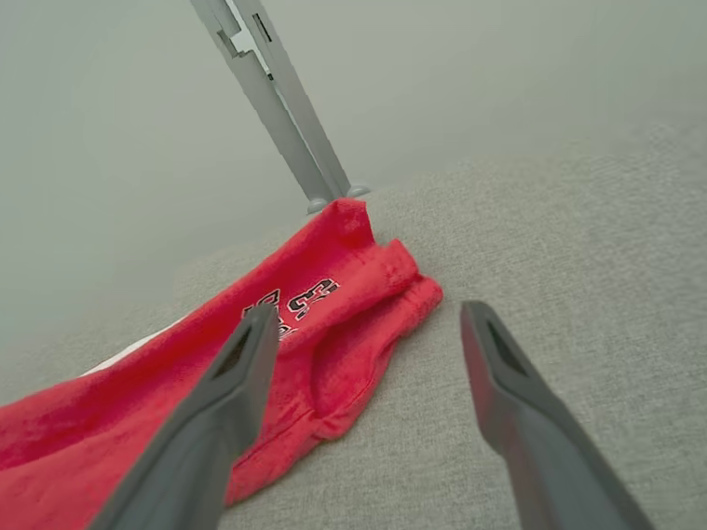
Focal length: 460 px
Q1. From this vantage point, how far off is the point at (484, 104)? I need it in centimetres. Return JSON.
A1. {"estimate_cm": 62.7}

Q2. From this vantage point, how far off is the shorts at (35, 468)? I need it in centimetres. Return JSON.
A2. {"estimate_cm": 20.8}

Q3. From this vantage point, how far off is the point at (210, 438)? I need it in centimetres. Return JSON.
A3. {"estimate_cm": 7.5}

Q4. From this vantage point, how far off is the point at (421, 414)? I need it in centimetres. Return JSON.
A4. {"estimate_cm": 20.2}

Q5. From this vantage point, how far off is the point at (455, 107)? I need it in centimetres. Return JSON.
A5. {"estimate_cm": 63.0}

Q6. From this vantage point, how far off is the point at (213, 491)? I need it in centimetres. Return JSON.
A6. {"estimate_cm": 7.2}

